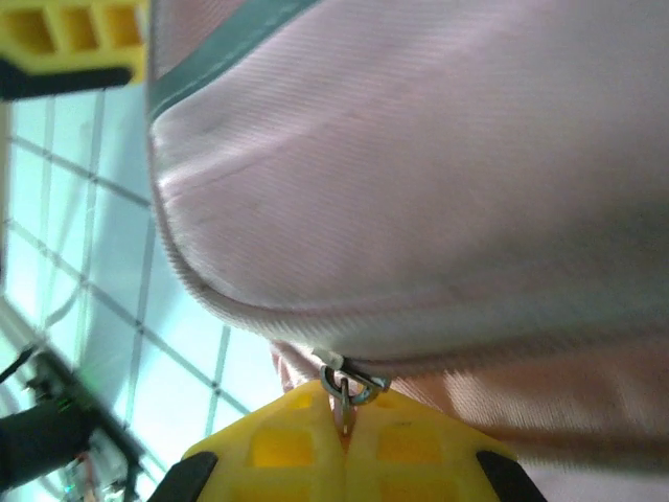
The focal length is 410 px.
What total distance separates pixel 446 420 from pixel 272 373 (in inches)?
7.53

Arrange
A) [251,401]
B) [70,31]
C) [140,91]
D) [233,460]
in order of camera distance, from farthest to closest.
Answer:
[140,91], [251,401], [70,31], [233,460]

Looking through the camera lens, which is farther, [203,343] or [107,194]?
[107,194]

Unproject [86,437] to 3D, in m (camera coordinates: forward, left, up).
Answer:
(0.390, 0.237, -0.174)

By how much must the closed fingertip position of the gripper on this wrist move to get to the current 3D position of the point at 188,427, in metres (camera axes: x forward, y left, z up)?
(0.212, 0.110, -0.093)

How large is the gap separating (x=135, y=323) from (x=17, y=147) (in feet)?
0.96

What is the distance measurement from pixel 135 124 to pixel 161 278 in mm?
121

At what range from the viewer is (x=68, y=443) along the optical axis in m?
0.38

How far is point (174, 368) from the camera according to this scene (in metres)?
0.31

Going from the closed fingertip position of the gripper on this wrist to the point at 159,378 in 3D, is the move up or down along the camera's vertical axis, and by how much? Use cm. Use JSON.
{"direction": "down", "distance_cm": 6.2}

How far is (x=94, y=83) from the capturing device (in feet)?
0.41

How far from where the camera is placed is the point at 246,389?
26.5 centimetres

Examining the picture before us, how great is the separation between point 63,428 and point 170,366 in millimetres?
162

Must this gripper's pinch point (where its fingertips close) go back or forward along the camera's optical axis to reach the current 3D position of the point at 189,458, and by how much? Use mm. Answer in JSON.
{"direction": "back", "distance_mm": 30}

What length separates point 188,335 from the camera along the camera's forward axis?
296mm

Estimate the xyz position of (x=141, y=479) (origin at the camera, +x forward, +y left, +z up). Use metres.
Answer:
(0.353, 0.166, -0.193)

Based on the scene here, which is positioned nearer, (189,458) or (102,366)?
(189,458)

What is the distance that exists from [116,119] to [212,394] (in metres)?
0.23

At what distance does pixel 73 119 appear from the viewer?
0.38m

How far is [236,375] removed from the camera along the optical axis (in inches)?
10.57

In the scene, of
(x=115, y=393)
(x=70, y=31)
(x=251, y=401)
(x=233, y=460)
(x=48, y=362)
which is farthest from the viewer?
(x=48, y=362)

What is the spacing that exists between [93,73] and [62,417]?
1.242ft

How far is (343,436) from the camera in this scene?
0.07m

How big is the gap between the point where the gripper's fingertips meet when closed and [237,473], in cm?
3.8

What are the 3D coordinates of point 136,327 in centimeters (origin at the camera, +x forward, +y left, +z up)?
(33.8, 16.3, -6.0)

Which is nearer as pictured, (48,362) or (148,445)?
(148,445)

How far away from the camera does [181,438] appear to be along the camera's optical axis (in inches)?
12.26
